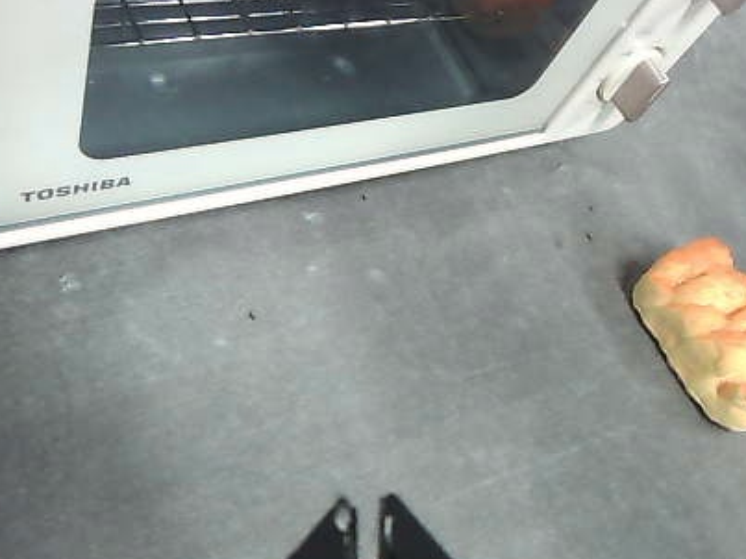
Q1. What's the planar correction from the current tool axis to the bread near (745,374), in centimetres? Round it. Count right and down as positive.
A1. [19, 10]

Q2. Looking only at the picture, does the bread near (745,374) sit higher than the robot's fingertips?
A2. yes

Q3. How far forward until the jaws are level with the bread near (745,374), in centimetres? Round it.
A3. 28

